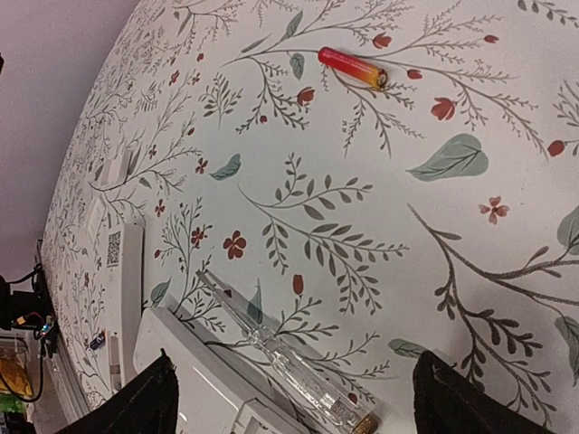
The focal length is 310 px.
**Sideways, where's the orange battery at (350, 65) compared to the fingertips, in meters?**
Right by 0.029 m

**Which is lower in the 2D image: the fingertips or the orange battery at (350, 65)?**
The fingertips

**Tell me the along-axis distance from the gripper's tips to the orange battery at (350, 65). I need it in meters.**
0.097 m

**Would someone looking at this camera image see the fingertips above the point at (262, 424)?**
Yes

